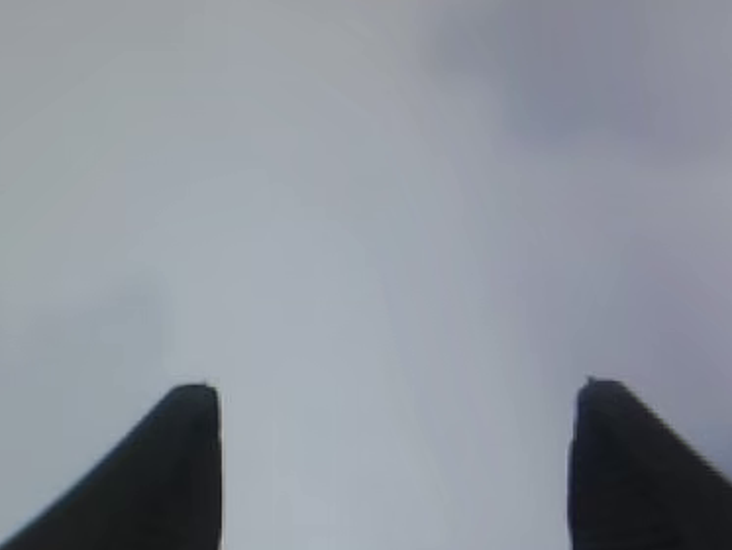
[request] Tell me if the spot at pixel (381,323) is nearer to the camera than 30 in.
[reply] yes
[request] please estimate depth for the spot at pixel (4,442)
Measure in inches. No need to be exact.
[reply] 13 in
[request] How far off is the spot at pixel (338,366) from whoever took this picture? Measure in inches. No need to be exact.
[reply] 13 in
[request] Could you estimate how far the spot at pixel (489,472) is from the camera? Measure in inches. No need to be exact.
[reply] 13 in
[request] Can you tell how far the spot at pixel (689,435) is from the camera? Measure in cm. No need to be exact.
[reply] 31 cm
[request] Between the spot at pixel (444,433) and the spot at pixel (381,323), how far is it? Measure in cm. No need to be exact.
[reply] 4 cm
